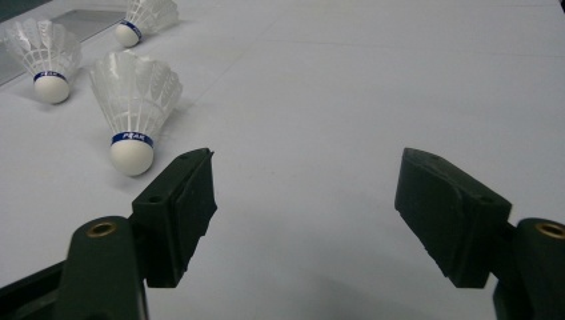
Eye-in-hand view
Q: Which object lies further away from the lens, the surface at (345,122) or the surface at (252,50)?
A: the surface at (252,50)
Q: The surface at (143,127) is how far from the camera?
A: approx. 189 mm
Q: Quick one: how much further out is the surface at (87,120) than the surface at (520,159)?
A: approx. 83 mm
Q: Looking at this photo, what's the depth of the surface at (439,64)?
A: approx. 241 mm
